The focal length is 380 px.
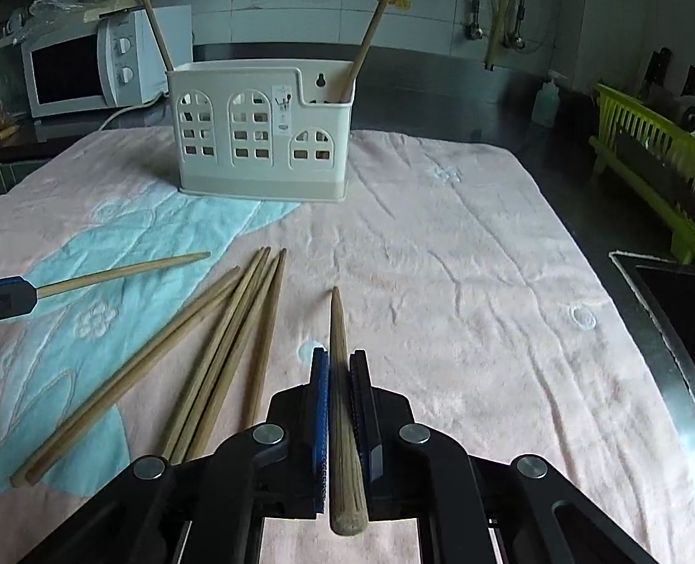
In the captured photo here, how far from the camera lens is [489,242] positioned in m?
0.364

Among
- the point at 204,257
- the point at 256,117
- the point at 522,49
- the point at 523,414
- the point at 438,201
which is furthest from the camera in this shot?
the point at 522,49

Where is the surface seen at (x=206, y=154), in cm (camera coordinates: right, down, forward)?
(-15.1, -13.6, 37.6)

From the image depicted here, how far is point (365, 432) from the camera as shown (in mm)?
83

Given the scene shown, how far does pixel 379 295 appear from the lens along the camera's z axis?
0.297 meters

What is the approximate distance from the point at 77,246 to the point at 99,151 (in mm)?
298

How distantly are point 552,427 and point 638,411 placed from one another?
0.286 feet

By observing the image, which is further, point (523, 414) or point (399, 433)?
point (523, 414)

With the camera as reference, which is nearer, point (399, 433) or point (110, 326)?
point (399, 433)

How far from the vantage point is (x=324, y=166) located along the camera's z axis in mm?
380

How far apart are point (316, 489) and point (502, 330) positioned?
0.240m

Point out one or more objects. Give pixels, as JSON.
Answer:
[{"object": "pale chopstick", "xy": [340, 340]}]

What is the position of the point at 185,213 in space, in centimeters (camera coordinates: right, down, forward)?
(-16.8, -7.0, 36.8)

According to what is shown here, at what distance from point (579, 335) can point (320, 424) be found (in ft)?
0.890

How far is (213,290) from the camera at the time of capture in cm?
28.3

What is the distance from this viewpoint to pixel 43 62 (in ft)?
2.146

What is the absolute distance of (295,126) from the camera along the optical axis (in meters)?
0.351

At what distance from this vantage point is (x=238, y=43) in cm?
96.3
